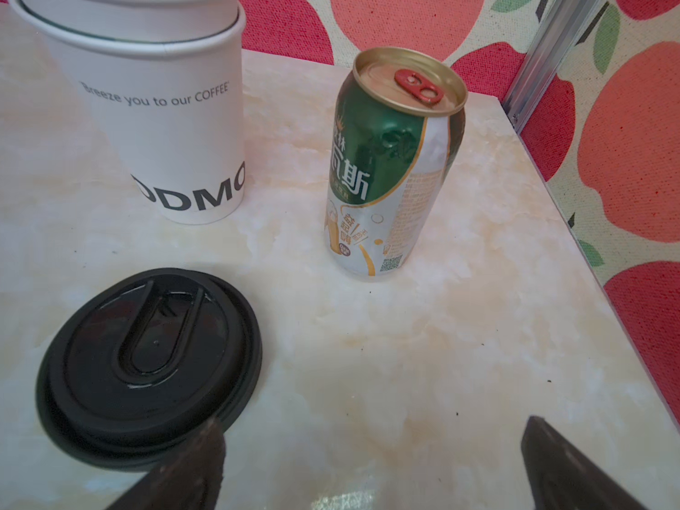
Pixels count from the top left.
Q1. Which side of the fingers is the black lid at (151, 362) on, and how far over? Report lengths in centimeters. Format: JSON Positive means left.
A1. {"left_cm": 9.6}

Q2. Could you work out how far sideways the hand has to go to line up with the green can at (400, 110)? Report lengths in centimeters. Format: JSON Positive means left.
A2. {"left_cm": -1.3}

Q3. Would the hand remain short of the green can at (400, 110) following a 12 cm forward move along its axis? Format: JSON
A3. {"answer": false}

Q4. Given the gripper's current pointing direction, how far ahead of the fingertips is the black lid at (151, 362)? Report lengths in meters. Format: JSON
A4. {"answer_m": 0.041}

